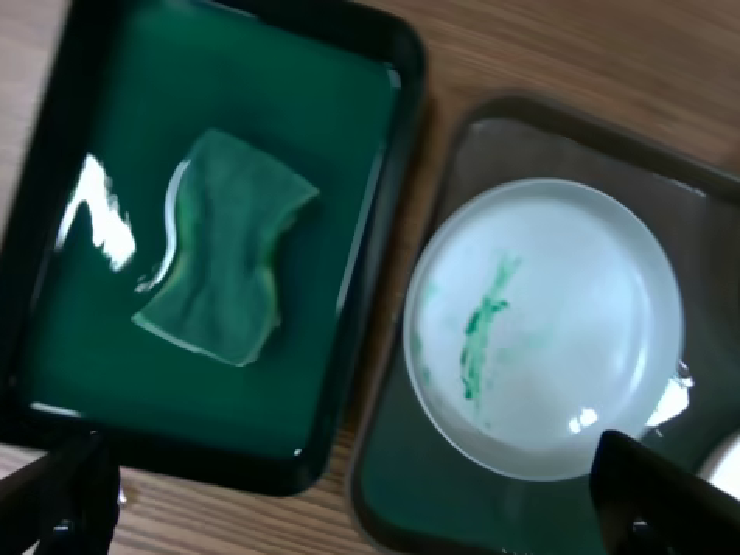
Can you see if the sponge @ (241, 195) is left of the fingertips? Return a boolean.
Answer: true
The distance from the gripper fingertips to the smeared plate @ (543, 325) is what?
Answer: 26.4cm
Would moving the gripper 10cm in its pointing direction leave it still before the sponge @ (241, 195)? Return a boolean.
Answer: true
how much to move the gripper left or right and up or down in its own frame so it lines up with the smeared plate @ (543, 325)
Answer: right by 12.3cm, then down by 9.9cm
